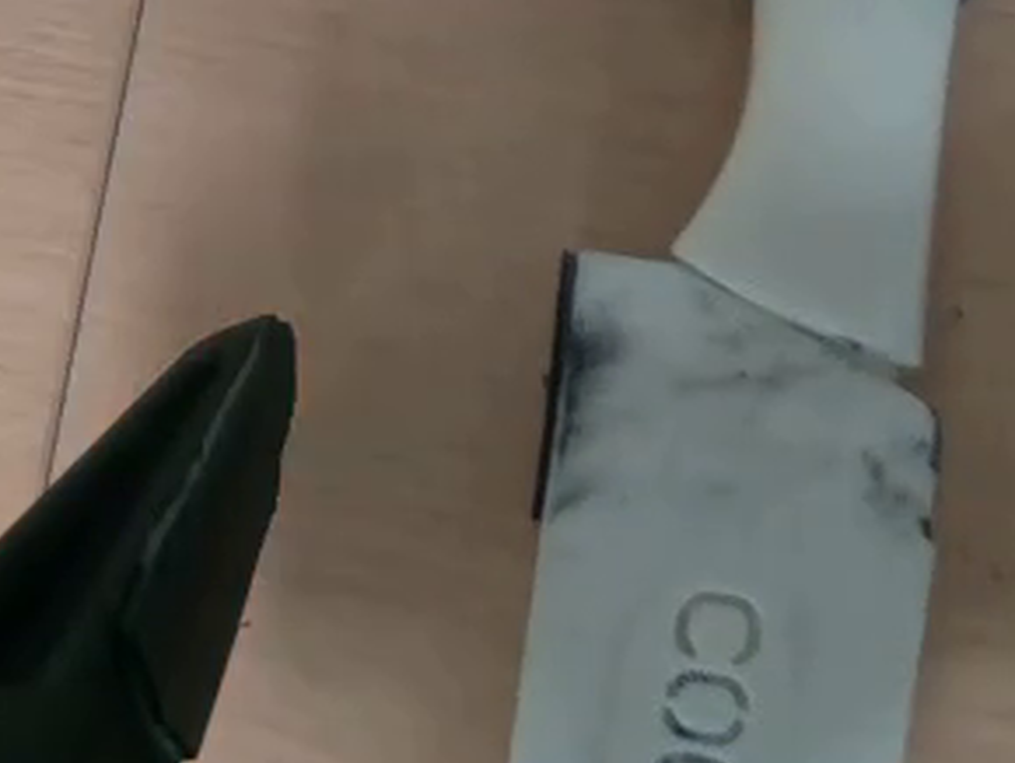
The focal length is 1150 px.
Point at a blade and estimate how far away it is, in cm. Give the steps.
Position in the image: (733, 568)
Endpoints: (535, 612), (914, 656)
Span in pixels = √((914 - 535)² + (656 - 612)²) = 382 px
Real span ≈ 3.7 cm
Distance from the camera = focal length × real span / span in pixels = 1150 × 3.7 / 382 = 11.1 cm
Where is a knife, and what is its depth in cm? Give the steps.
Position in the image: (740, 442)
Endpoints: (557, 338), (895, 377)
Span in pixels = √((895 - 557)² + (377 - 338)²) = 340 px
Real span ≈ 3.4 cm
Distance from the camera = focal length × real span / span in pixels = 1150 × 3.4 / 340 = 11.5 cm
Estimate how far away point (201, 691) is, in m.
0.097
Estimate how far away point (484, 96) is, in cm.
14.3
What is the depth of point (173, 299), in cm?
14.4
